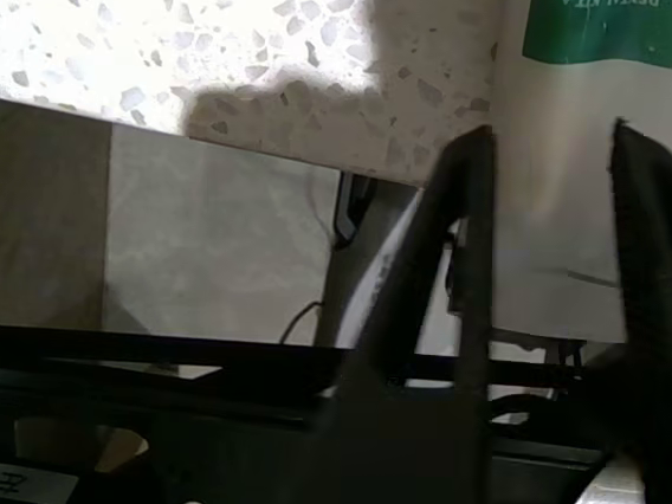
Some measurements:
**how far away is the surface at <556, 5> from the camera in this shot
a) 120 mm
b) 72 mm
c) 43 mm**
a

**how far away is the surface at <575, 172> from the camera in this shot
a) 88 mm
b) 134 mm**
b

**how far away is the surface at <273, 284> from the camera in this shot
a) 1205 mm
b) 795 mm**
a

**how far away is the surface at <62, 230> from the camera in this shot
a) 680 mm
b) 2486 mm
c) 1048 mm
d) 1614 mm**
c

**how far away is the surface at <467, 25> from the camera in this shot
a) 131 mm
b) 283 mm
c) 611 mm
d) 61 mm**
a

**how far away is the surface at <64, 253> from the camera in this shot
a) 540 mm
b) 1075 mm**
b

